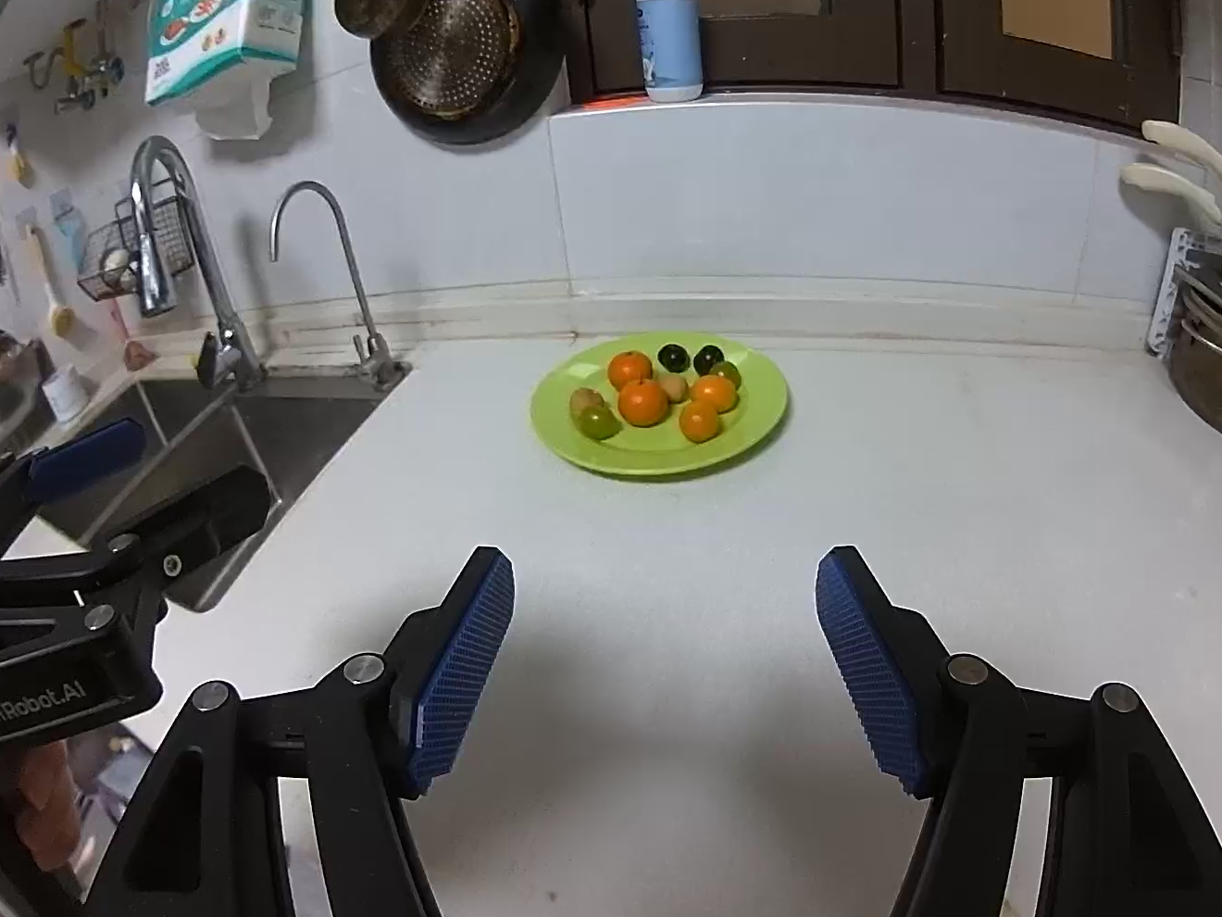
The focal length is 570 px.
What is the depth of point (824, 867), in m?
0.183
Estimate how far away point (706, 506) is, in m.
0.398
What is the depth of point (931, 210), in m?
0.519
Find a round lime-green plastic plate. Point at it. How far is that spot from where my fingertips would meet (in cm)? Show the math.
Where the fingertips would meet: pixel (669, 558), depth ≈ 12.9 cm
Round lime-green plastic plate: pixel (658, 451), depth ≈ 44.5 cm
Forward = object depth − fingertip depth = 44.5 − 12.9 = 31.6 cm
Right of the fingertips ≈ -0.6 cm
Down from the fingertips ≈ 0.3 cm
Distance = √(forward² + right² + down²) = √(31.6² + (-0.6)² + 0.3²) = 31.6 cm
